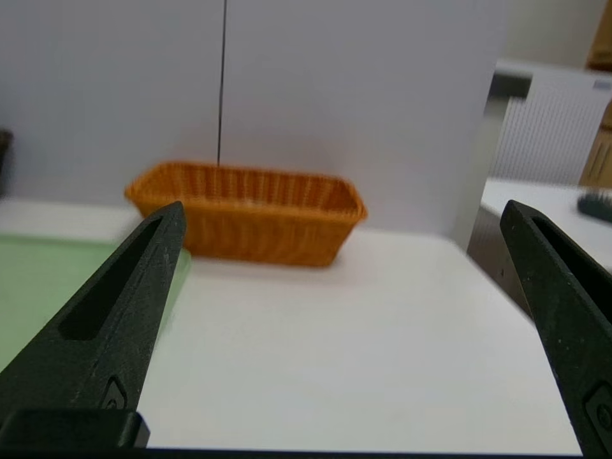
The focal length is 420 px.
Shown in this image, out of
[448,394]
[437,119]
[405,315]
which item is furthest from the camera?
[437,119]

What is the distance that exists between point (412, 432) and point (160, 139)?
529mm

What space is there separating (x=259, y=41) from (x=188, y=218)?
0.282 meters

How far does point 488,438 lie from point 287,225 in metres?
0.290

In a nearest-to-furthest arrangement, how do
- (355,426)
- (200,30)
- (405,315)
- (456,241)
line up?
(355,426)
(405,315)
(200,30)
(456,241)

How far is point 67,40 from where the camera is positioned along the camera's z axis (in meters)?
0.574

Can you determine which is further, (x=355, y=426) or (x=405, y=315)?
(x=405, y=315)

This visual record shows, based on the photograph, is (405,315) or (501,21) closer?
(405,315)

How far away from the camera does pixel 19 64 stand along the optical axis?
1.908 feet

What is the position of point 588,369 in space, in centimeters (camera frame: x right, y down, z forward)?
(5.5, 2.7, 7.9)

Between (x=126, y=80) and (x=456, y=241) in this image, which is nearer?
(x=126, y=80)

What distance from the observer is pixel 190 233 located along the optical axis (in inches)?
19.76

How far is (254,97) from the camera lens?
614mm

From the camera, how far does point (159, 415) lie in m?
0.291

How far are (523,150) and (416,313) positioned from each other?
1711 millimetres

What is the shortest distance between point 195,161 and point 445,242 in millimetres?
427

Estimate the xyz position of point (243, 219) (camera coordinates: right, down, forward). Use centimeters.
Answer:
(-7.3, -1.1, 47.9)

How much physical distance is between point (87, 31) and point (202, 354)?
0.489 m

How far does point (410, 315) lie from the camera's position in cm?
45.8

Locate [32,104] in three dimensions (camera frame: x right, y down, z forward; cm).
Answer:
(-40.2, -18.3, 60.3)

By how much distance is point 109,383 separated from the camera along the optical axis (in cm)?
7.3

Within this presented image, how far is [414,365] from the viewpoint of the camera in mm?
376

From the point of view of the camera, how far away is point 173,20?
0.571 m
